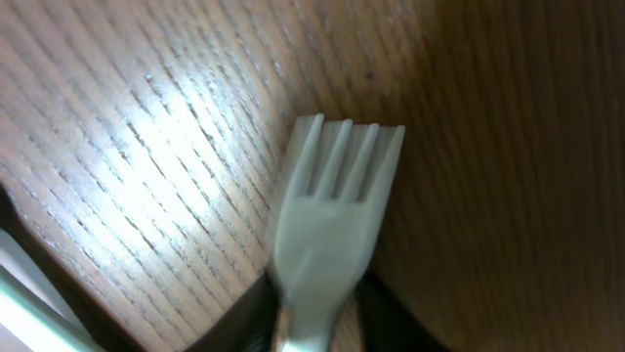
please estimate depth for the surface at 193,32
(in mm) 66 millimetres
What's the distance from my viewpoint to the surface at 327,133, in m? 0.074 metres
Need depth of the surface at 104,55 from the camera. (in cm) 6.8 centimetres
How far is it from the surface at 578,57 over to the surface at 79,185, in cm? 12.2 centimetres
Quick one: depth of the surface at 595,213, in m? 0.085 metres
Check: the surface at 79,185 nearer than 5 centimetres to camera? nope
